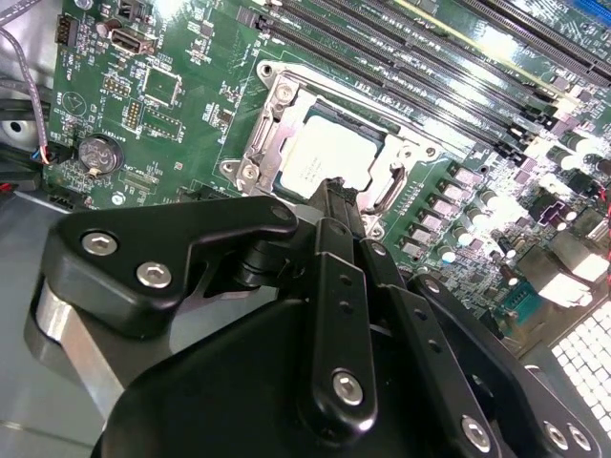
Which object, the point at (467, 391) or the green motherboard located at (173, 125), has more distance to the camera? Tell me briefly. The green motherboard located at (173, 125) is deeper.
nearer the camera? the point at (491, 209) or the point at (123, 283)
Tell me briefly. The nearer one is the point at (123, 283).
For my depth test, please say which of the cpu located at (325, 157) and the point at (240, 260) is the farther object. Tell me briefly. Probably the cpu located at (325, 157).
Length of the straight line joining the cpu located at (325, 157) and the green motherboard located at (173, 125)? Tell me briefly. Best guess: 8.2 cm.
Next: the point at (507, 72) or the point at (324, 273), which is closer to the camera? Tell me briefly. The point at (324, 273) is the nearer one.
